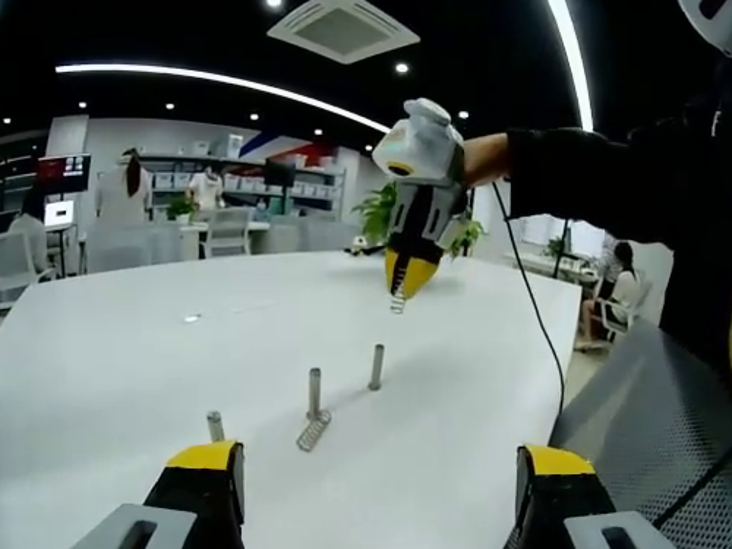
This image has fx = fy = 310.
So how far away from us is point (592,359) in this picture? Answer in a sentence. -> Point (592,359) lies at roughly 251.3cm from the camera.
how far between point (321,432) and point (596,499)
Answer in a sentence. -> As the crow flies, point (321,432) to point (596,499) is 26.5cm.
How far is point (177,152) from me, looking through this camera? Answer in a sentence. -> Point (177,152) lies at roughly 441.6cm from the camera.
